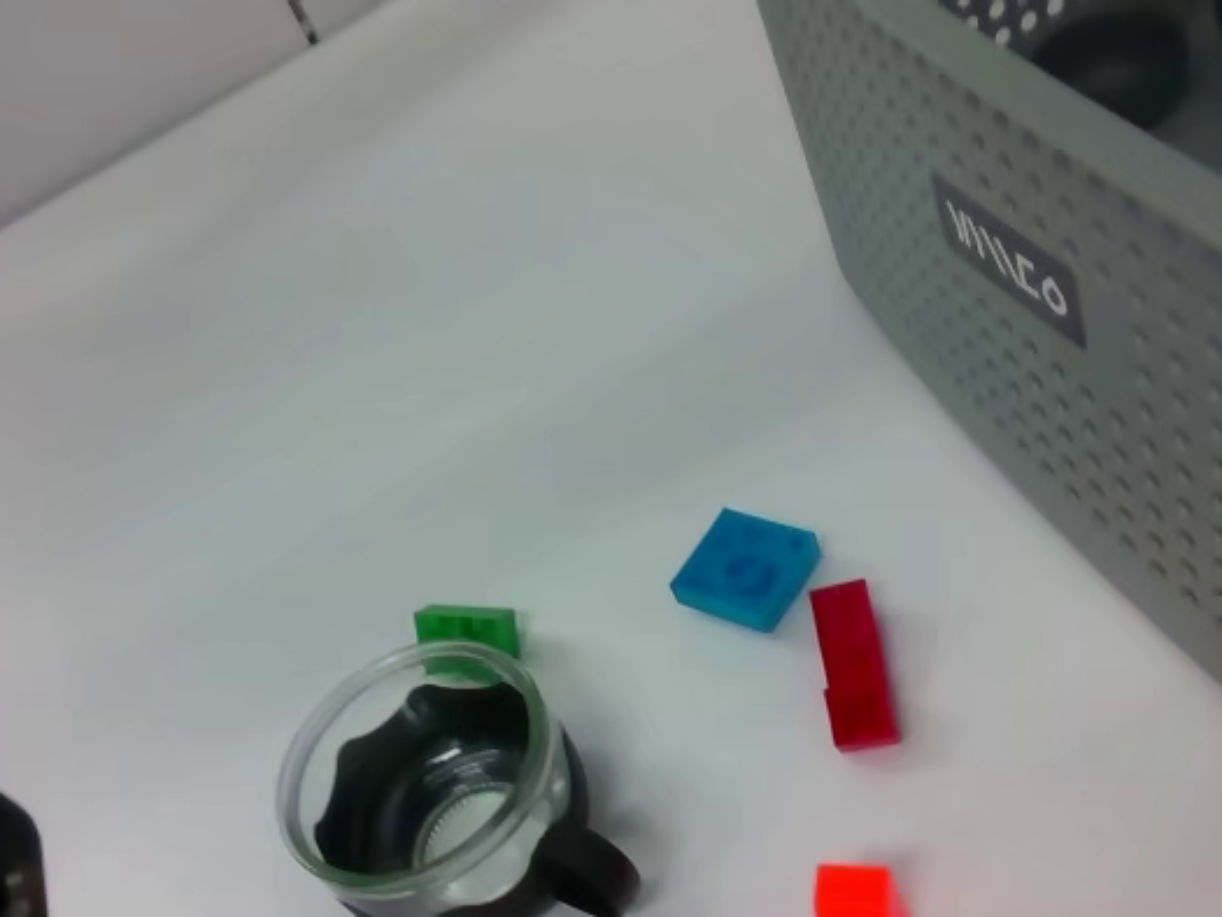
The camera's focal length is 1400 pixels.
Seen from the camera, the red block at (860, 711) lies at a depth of 0.365 metres.
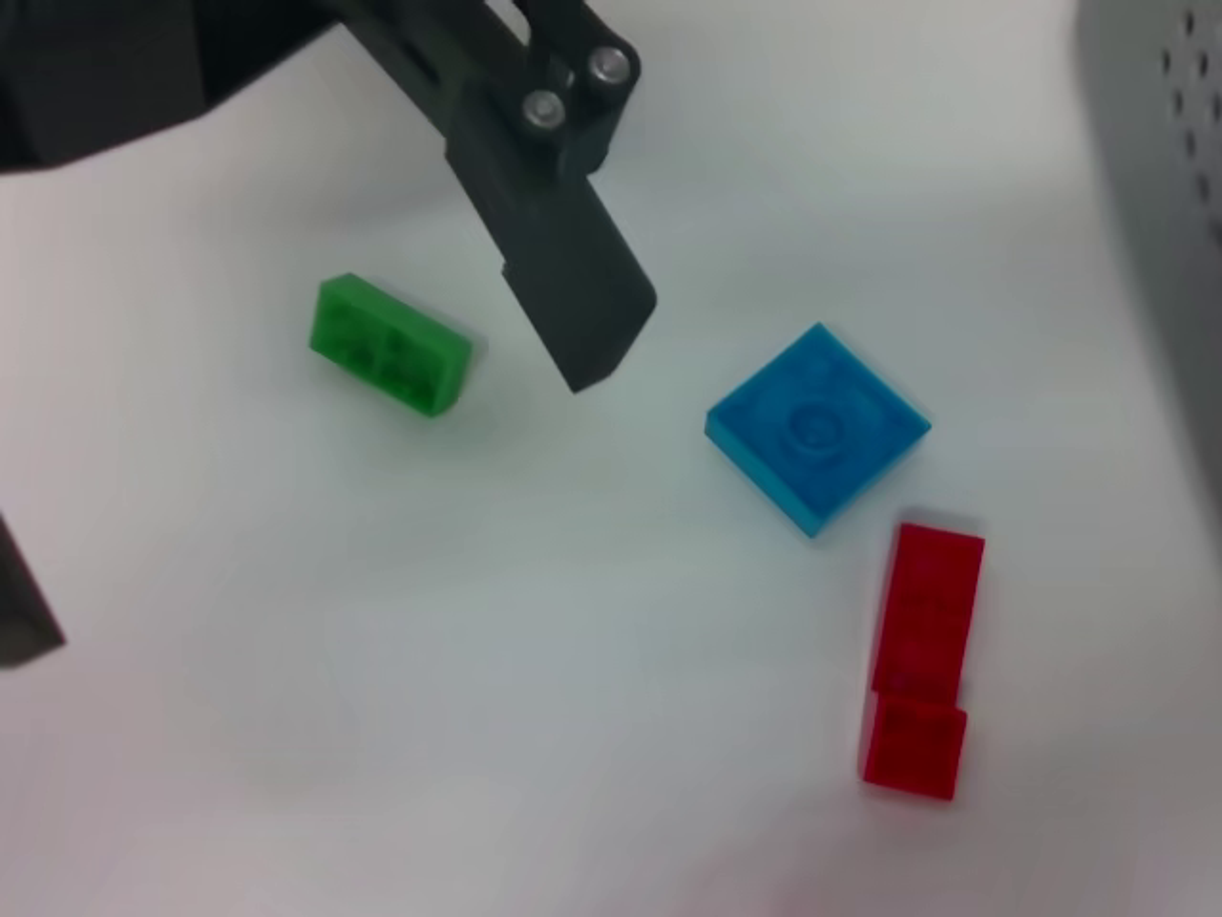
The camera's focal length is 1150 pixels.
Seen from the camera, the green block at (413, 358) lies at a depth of 0.233 metres.
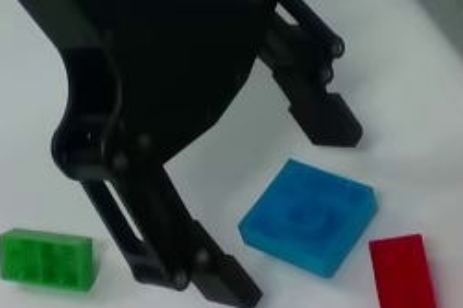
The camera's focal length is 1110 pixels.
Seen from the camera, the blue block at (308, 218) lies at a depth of 0.351 metres.
